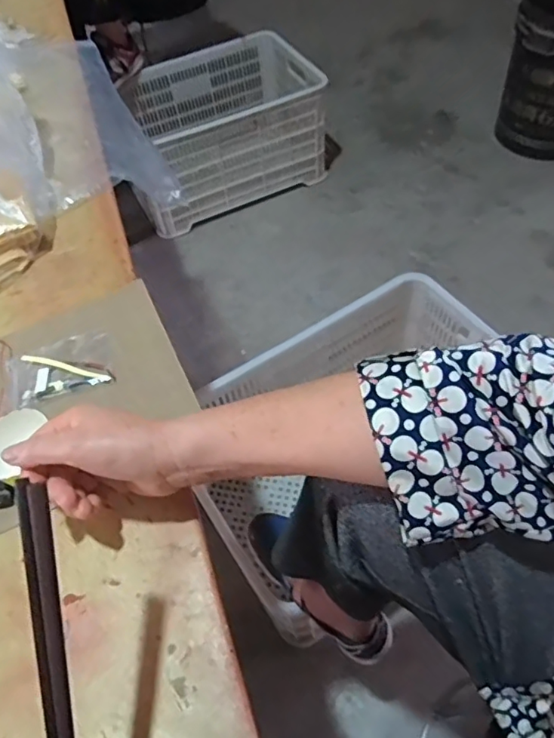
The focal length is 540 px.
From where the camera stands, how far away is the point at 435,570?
38.5 cm

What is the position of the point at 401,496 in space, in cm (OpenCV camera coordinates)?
(7.8, 8.0, 34.1)

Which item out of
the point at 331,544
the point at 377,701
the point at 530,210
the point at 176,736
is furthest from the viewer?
the point at 530,210

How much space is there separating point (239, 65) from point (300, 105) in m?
0.326

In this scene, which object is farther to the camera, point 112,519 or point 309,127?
point 309,127

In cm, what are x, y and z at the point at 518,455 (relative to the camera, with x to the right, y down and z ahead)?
(14.6, 5.2, 32.8)

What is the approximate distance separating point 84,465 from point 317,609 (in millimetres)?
470

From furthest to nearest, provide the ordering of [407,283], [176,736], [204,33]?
[204,33] > [407,283] > [176,736]

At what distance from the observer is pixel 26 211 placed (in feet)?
1.921

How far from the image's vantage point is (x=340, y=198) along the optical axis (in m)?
1.780

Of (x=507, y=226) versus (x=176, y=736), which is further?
(x=507, y=226)

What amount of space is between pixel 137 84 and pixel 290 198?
565mm

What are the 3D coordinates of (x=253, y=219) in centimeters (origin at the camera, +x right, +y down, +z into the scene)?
(-7.1, -45.0, 162.1)

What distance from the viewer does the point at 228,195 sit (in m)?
1.660

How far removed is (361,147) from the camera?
1792 millimetres

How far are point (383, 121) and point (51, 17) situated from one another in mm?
1284

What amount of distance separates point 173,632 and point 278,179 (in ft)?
4.963

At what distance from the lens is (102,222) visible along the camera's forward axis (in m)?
0.625

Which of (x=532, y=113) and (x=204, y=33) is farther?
(x=204, y=33)

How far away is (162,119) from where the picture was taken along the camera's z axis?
1.722 m

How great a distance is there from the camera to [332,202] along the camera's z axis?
177.9 cm

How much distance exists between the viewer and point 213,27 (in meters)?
2.014

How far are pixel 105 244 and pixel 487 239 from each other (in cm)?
124.9
